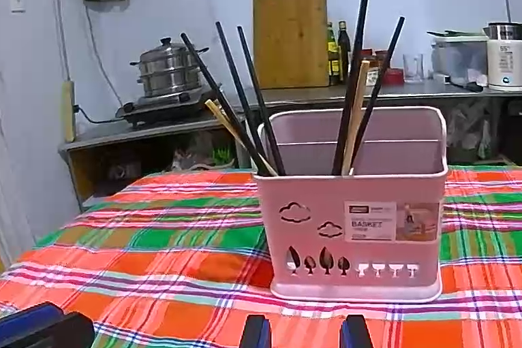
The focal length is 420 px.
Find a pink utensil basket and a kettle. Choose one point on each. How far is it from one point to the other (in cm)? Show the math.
Pink utensil basket: at (363, 235), depth ≈ 32.3 cm
Kettle: at (507, 50), depth ≈ 121.1 cm
Offset across the image ≈ 87.9 cm
Depth offset = 121.1 - 32.3 = 88.8 cm
Distance = √(offset across the image² + depth offset²) = √(87.9² + 88.8²) = 124.9 cm
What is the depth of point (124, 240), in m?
0.489
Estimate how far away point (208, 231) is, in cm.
48.0
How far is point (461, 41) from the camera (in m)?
1.417
